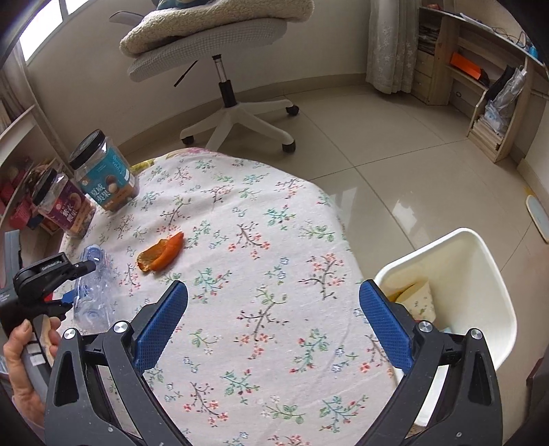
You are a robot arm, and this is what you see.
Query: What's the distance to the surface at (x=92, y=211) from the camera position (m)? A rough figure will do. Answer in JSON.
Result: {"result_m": 0.37}
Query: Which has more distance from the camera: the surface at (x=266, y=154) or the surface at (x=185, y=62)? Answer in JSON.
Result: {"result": "surface at (x=266, y=154)"}
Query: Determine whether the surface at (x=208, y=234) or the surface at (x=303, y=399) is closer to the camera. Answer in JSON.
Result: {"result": "surface at (x=303, y=399)"}
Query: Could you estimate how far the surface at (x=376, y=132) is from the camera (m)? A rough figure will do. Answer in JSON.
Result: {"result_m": 0.80}
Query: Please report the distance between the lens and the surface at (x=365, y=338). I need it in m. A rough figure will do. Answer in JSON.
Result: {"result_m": 0.18}
